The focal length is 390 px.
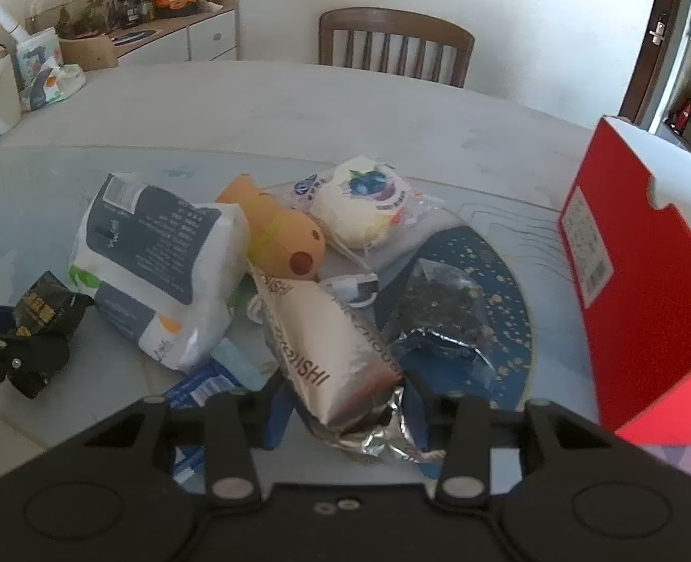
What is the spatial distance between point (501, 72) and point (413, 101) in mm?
815

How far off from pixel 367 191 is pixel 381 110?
9.52 inches

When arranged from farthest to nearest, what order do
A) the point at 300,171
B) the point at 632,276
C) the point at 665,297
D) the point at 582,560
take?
the point at 300,171
the point at 632,276
the point at 665,297
the point at 582,560

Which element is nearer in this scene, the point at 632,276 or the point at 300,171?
the point at 632,276

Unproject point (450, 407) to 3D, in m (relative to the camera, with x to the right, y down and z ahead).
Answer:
(0.027, 0.032, 0.093)

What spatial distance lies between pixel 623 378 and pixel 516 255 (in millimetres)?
133

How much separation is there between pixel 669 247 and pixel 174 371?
0.275m

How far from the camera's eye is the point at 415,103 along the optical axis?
470 mm

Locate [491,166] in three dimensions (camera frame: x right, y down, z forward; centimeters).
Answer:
(15.2, -11.9, 37.3)

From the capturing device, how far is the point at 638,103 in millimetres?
2234

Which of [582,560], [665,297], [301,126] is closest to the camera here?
[582,560]

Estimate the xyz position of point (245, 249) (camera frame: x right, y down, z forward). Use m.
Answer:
(-0.052, -0.016, 0.197)

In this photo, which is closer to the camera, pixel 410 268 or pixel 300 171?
pixel 410 268

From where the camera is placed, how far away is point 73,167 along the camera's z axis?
0.334 meters

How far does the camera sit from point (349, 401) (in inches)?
4.42

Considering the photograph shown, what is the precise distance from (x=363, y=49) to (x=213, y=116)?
865mm

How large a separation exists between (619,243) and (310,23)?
119.1 centimetres

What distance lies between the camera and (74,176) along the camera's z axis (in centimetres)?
32.1

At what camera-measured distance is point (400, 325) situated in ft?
0.685

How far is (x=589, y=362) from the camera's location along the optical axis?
21.5cm

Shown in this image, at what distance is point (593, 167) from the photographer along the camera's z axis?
0.249m

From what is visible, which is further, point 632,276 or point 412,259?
point 412,259

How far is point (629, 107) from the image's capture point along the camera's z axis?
7.514 feet
